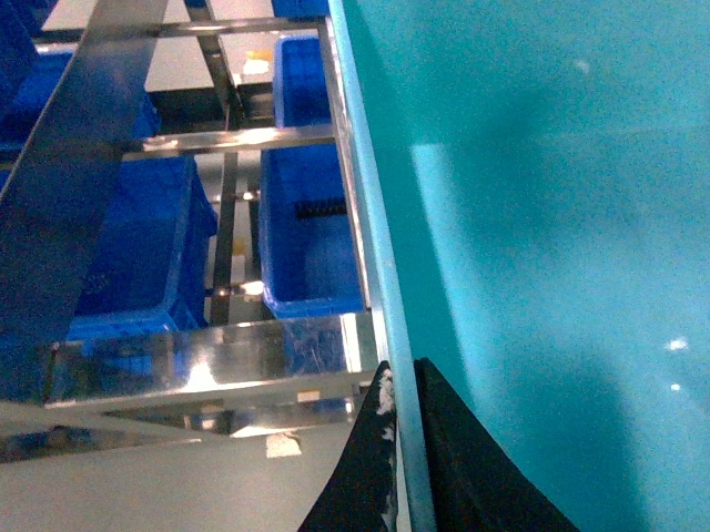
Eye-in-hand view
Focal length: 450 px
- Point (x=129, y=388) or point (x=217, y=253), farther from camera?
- The more distant is point (x=217, y=253).
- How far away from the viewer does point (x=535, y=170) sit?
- About 22.1 cm.
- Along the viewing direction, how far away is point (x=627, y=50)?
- Point (x=627, y=50) sits about 20.0 cm away.
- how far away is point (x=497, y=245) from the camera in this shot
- It's 20.5 cm away.
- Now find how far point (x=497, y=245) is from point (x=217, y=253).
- They're about 70.0 cm apart.
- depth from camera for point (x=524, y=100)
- 21.3 cm.
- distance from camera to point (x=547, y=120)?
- Depth: 22.2 cm.
